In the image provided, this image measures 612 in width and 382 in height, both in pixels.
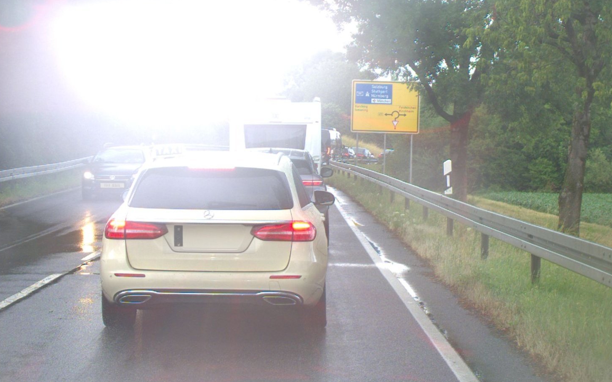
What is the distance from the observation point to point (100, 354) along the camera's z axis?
10692mm

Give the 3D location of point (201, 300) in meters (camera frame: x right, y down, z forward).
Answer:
(-0.78, 0.81, 10.75)

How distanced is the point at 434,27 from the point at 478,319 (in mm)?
31052

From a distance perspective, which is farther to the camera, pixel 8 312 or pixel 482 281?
pixel 482 281

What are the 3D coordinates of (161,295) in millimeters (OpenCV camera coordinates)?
(-1080, 775, 10794)

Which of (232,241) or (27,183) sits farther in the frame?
(27,183)

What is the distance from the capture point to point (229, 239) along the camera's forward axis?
1086 centimetres

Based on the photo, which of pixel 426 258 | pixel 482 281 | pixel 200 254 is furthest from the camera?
pixel 426 258

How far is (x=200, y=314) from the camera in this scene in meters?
10.8

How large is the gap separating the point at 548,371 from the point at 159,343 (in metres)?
2.97

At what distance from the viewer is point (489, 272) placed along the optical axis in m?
16.3

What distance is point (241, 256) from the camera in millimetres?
10835

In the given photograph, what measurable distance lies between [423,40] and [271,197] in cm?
3275

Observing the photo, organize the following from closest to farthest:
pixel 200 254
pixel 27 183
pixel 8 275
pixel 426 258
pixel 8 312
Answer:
pixel 200 254 < pixel 8 312 < pixel 8 275 < pixel 426 258 < pixel 27 183

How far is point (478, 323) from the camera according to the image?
12.8m

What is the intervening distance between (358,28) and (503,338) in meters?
32.7

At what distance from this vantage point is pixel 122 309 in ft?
35.8

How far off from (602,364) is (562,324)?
1.70 m

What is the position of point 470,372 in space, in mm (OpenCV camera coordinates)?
(1137, 1252, 10009)

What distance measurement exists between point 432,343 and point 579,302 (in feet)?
9.27

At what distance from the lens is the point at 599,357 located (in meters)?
10.1

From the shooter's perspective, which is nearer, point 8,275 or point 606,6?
point 8,275

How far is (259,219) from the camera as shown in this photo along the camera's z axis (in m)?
10.9
